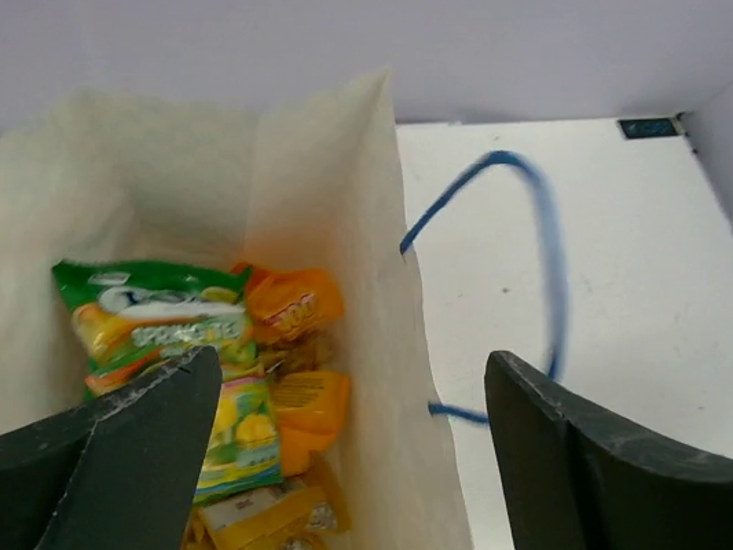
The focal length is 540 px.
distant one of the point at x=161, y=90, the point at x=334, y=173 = point at x=161, y=90
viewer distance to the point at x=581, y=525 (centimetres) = 8.0
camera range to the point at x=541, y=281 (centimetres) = 61.3
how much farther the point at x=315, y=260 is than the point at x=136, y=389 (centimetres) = 30.3
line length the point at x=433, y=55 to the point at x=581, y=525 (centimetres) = 54.2
